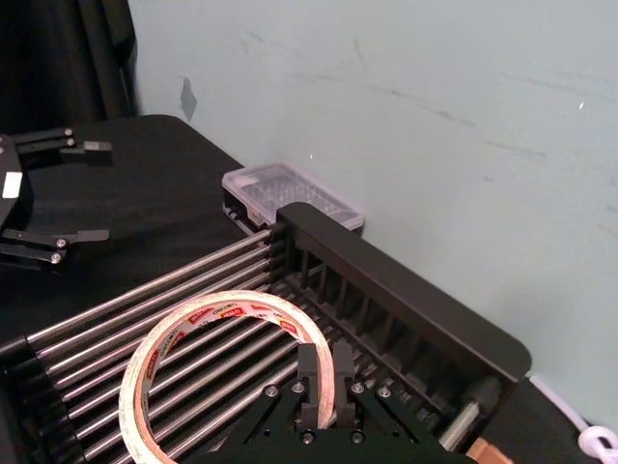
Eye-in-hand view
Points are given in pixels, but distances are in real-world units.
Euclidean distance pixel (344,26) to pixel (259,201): 19 cm
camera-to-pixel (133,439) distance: 15 cm
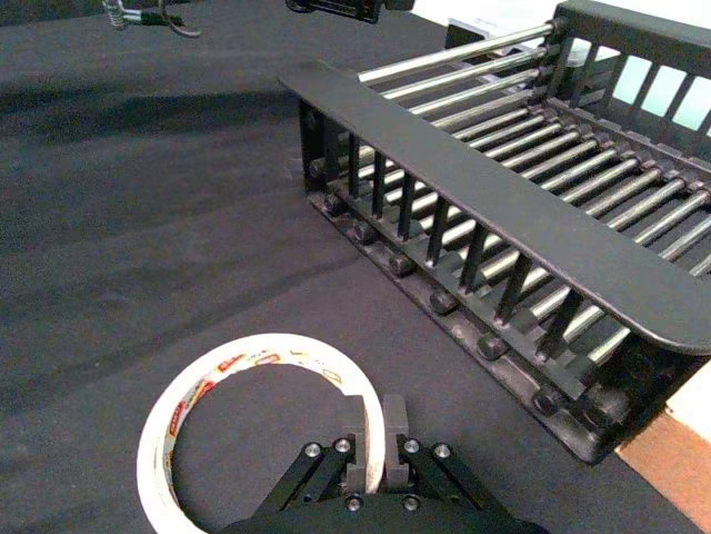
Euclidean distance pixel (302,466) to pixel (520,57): 32 cm
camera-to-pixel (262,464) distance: 17 cm
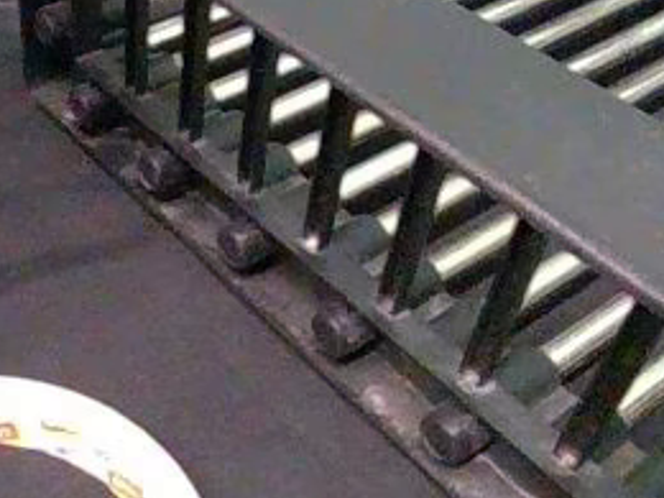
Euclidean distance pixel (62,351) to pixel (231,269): 4 cm
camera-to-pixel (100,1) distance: 26 cm
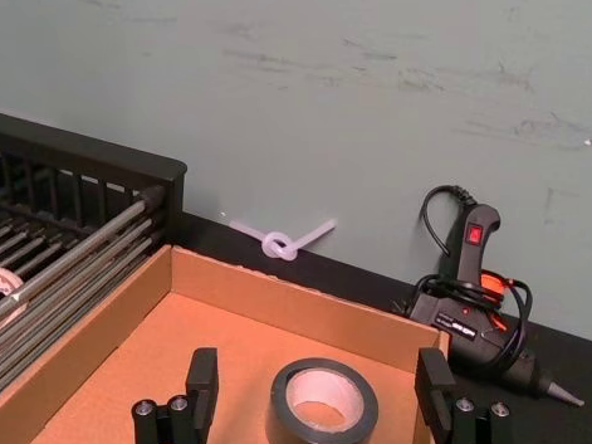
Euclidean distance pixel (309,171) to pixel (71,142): 19 cm
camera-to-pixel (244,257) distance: 43 cm
